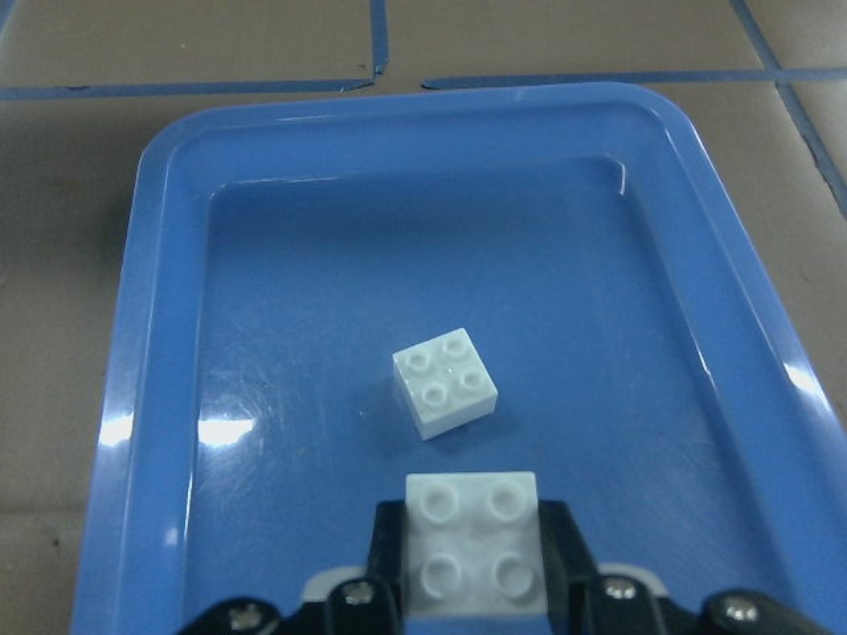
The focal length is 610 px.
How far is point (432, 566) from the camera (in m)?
0.137
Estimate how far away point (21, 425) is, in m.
0.247
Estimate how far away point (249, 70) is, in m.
0.364
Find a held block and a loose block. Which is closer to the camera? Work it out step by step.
Held block: at (473, 543), depth: about 14.0 cm
Loose block: at (445, 384), depth: about 23.7 cm
Comparison: 14.0 < 23.7
Closer: held block
